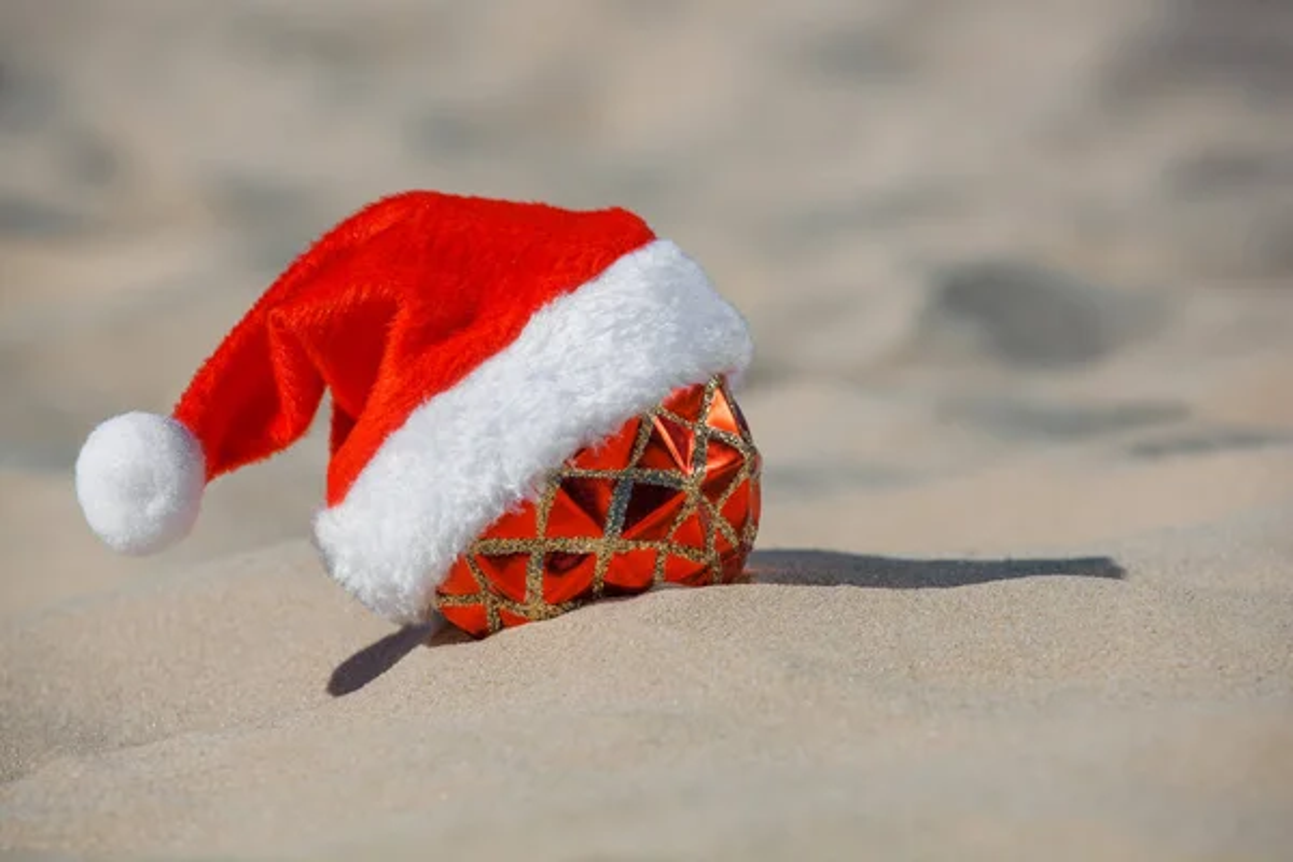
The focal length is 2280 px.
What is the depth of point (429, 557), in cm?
51.5
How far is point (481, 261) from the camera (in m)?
0.530
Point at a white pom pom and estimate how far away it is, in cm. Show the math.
Position in the image: (141, 481)
Opposite edges: (134, 552), (147, 414)
Apparent span = √((147 - 134)² + (552 - 414)²) = 139 px
True span ≈ 3.2 cm
Distance from the camera = focal length × true span / apparent span = 2280 × 3.2 / 139 = 52.5 cm
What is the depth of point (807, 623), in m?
0.506
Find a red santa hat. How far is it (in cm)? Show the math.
Position in the image: (425, 380)
Opposite edges: (82, 509), (703, 276)
Apparent span = √((703 - 82)² + (509 - 276)²) = 663 px
True span ≈ 15.2 cm
Distance from the camera = focal length × true span / apparent span = 2280 × 15.2 / 663 = 52.3 cm
